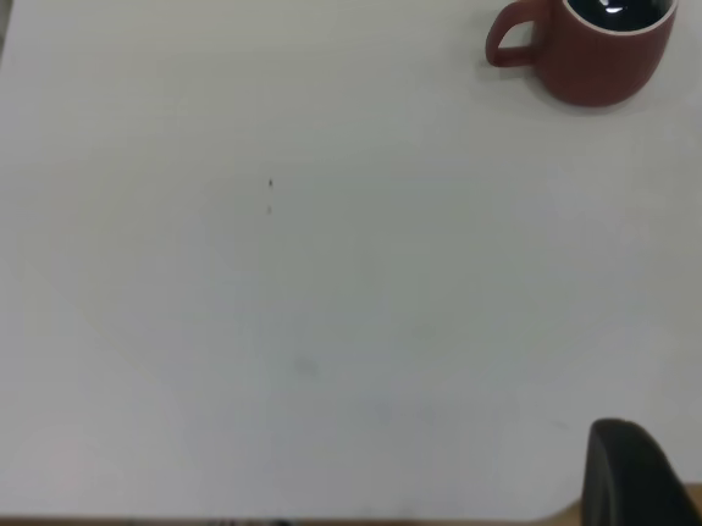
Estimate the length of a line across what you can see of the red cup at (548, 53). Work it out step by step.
Real size ≈ 11.8 cm
Edges: (486, 53), (662, 53)
Apparent size = 662 - 486 = 176 px
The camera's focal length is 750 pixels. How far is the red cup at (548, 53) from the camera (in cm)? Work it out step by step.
Distance = focal length · real size / apparent size = 750 · 11.8 / 176 = 50.3 cm
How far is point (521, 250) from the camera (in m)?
0.52
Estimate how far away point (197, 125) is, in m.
0.56
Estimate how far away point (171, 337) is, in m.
0.51
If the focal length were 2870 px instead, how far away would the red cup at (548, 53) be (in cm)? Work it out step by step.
Distance = focal length · real size / apparent size = 2870 · 11.8 / 176 = 192.4 cm
